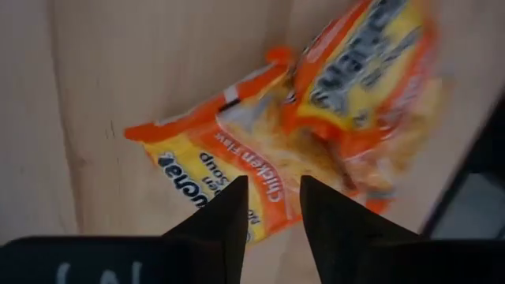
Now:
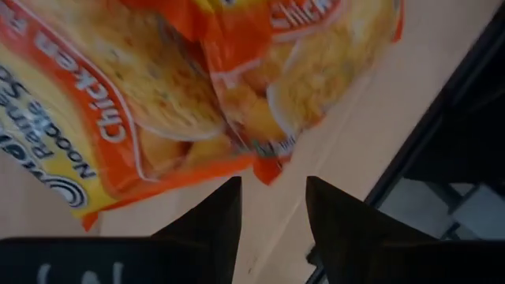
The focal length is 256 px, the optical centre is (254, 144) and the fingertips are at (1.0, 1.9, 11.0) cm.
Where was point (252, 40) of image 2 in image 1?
[371, 141]
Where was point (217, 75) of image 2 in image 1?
[346, 159]
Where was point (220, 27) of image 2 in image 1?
[350, 137]
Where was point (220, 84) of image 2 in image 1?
[348, 163]
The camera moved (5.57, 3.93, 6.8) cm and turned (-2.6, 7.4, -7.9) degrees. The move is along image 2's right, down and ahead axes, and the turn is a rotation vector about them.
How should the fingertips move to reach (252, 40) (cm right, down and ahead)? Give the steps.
Match in image 1: (371, 141)
Lens distortion: small
Without the rotation = (371, 141) rotated by (2.6, -7.4, 7.9) degrees = (333, 143)
Shift in y = 143 − 40 = 103 px
Pixels from centre = 143 − 144 = -1 px
Depth = (focal length × move down − pixels from centre × move ahead) / shift = (256 × 3.93 − (-1) × 6.8) / 103 = (1006.08 − (-6.8)) / 103 = 1012.88 / 103 = 9.8 cm
Right of the camera = (x − centre x) × depth / focal length = (252 − 254) × 9.8 / 256 = -0.1 cm
Down from the camera = (y − centre y) × depth / focal length = (40 − 144) × 9.8 / 256 = -4.0 cm
From the fingertips = (right, down, depth) − fingertips = (-0.1, -4.0, 9.8) − (1.0, 1.9, 11.0) = (-1.1, -5.9, -1.2) cm
If I closed now, would that point be between the fingertips? no
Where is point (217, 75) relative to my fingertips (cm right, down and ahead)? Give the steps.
Match in image 1: (346, 159)
Lens distortion: small
Without the rotation = (346, 159) rotated by (2.6, -7.4, 7.9) degrees = (308, 157)
Shift in x = 308 − 217 = 91 px
Pixels from centre = 308 − 254 = 54 px
Depth = (focal length × move right − pixels from centre × move ahead) / shift = (256 × 5.57 − 54 × 6.8) / 91 = (1425.92 − 367.2) / 91 = 1058.72 / 91 = 11.6 cm
Right of the camera = (x − centre x) × depth / focal length = (217 − 254) × 11.6 / 256 = -1.7 cm
Down from the camera = (y − centre y) × depth / focal length = (75 − 144) × 11.6 / 256 = -3.1 cm
From the fingertips = (right, down, depth) − fingertips = (-1.7, -3.1, 11.6) − (1.0, 1.9, 11.0) = (-2.7, -5.0, 0.6) cm
If I closed now, would that point be between the fingertips? no
